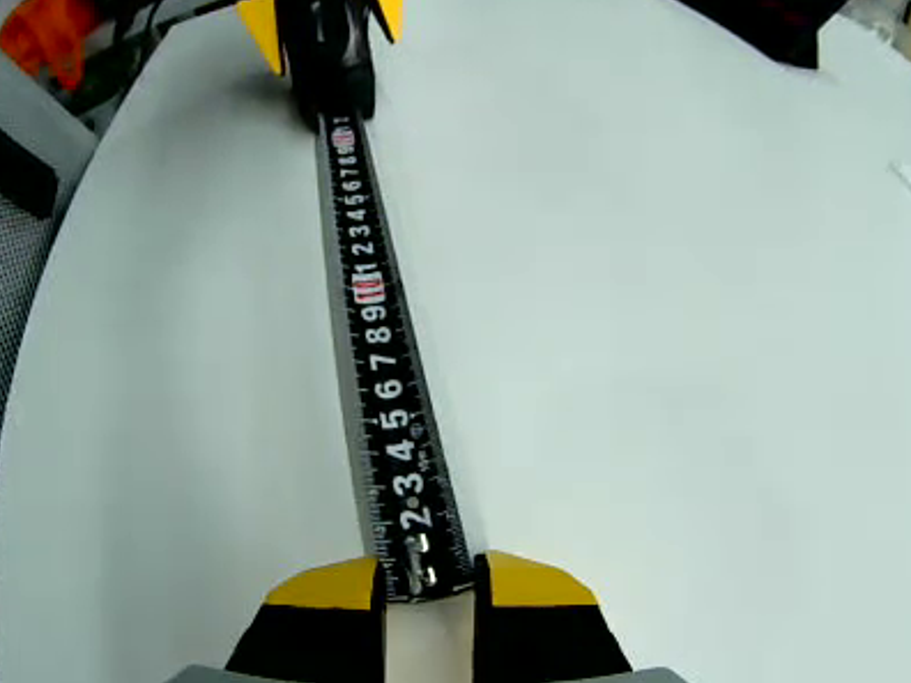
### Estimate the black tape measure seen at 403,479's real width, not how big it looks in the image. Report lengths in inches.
~1.0 inches

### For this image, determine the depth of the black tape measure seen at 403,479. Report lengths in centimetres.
~13.1 centimetres

